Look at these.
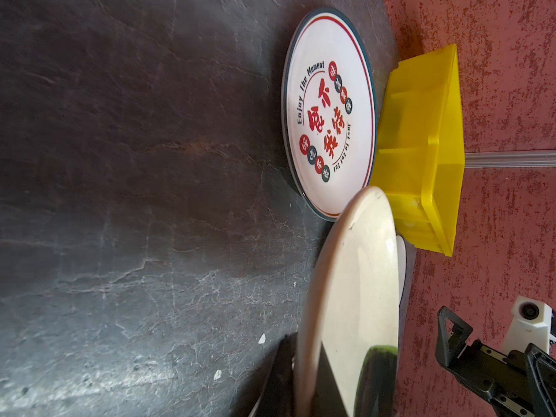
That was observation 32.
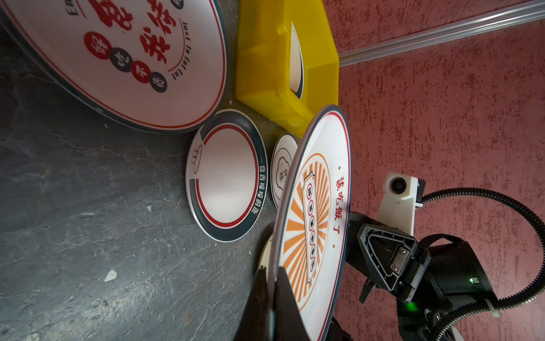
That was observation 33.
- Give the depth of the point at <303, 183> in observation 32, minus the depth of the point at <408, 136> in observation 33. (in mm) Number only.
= -395
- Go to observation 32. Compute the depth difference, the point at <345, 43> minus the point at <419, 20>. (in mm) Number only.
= -148
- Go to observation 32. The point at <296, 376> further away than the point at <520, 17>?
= Nope.
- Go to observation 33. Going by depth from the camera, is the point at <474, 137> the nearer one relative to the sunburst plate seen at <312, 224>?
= Nope.
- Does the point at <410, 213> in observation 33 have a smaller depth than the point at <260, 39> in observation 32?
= Nope.
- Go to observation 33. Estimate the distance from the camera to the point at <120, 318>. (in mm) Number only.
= 175
